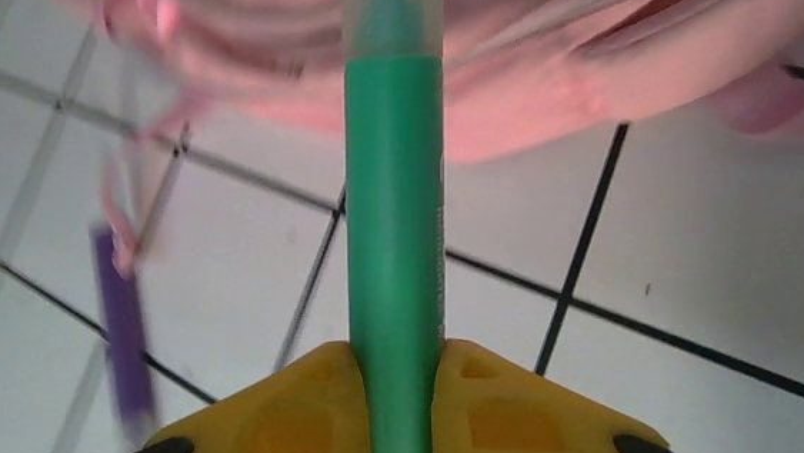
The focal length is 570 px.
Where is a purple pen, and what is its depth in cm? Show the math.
Position in the image: (133, 389)
Endpoints: (107, 339), (142, 334)
Span in the image = √((142 − 107)² + (339 − 334)²) = 35 px
True span ≈ 1.6 cm
Depth = focal length × true span / span in the image = 570 × 1.6 / 35 = 26.1 cm
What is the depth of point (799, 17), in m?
0.159
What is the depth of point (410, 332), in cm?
7.8
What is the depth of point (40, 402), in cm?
29.0
